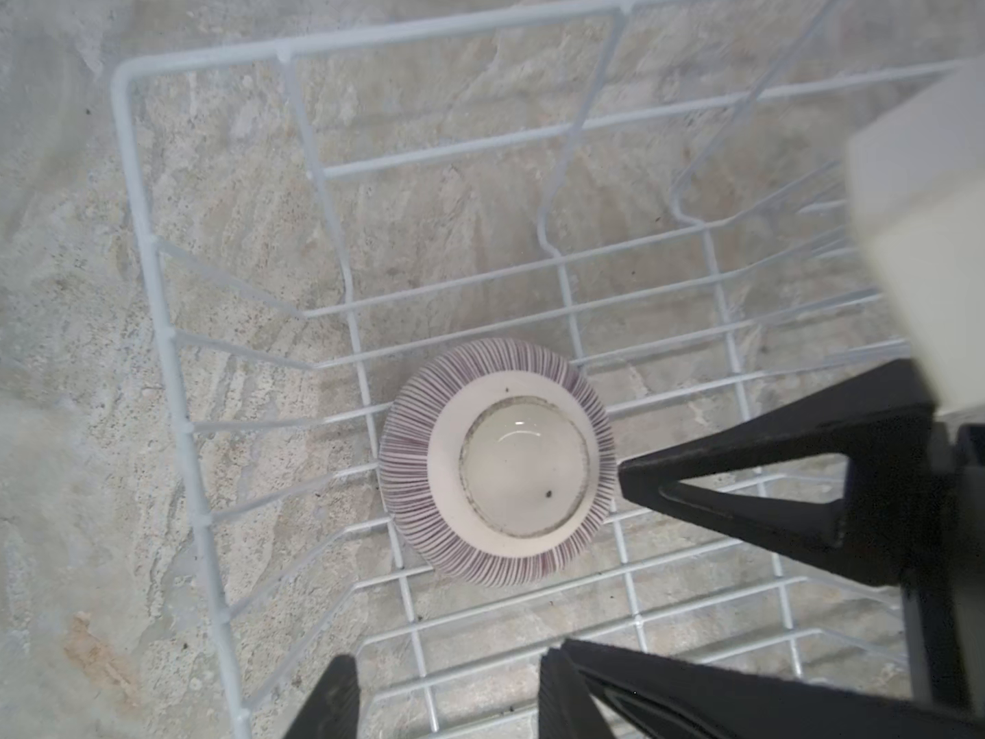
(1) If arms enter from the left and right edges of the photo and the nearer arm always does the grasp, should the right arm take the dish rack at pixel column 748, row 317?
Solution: Yes.
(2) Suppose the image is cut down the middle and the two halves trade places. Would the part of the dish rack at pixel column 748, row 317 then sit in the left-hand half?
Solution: Yes.
